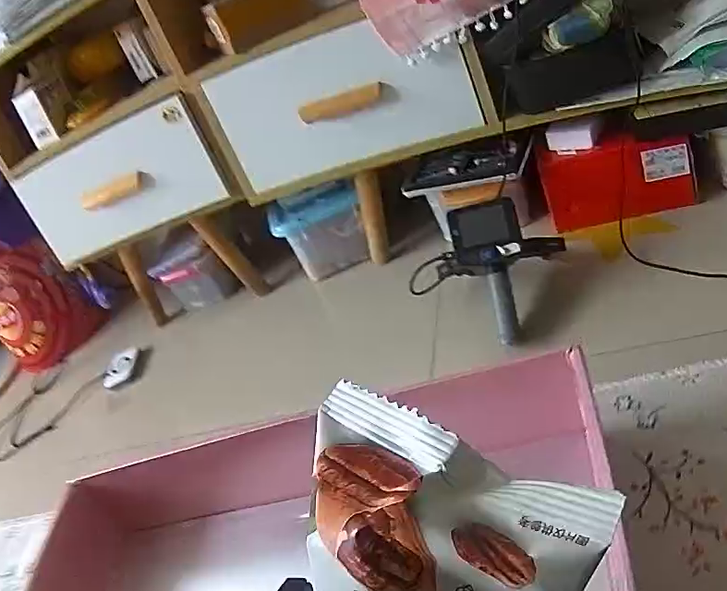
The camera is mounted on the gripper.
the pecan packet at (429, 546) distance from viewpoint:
10.7 cm
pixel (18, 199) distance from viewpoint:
117.3 cm
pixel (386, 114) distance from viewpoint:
94.8 cm
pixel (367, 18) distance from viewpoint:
87.5 cm
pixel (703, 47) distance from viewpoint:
81.4 cm
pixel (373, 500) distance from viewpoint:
11.3 cm
